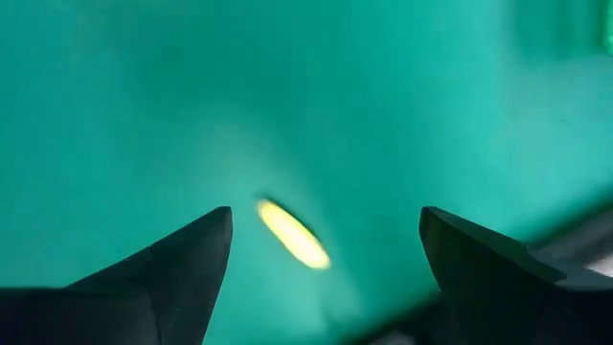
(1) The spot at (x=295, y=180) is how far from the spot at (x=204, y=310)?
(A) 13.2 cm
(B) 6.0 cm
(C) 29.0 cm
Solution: (A) 13.2 cm
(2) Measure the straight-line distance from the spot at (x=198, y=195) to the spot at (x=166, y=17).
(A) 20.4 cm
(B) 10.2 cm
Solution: (B) 10.2 cm
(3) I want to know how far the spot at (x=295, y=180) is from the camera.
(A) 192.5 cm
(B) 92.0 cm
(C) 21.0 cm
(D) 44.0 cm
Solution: (C) 21.0 cm
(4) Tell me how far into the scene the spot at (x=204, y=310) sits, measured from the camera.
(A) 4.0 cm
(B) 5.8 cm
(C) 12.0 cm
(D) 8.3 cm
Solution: (D) 8.3 cm
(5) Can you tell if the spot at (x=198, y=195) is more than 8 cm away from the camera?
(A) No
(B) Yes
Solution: (B) Yes
